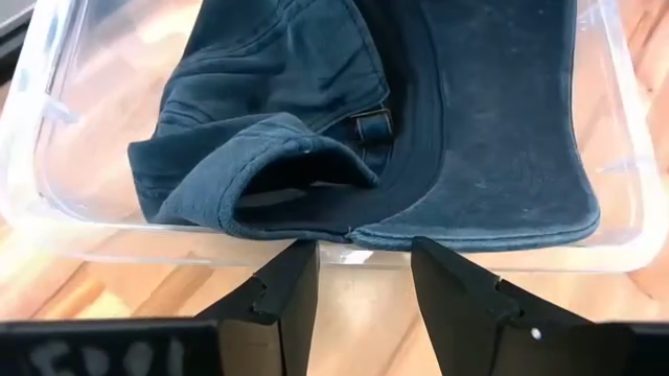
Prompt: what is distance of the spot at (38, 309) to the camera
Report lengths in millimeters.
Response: 215 millimeters.

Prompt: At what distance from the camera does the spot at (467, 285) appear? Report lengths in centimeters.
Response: 7.2 centimeters.

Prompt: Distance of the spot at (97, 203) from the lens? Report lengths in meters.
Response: 0.237 meters.

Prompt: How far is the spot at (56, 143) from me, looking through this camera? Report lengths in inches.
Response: 9.5 inches.

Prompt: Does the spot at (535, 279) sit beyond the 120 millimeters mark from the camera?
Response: Yes.

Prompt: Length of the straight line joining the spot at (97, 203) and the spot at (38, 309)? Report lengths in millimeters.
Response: 75 millimeters.

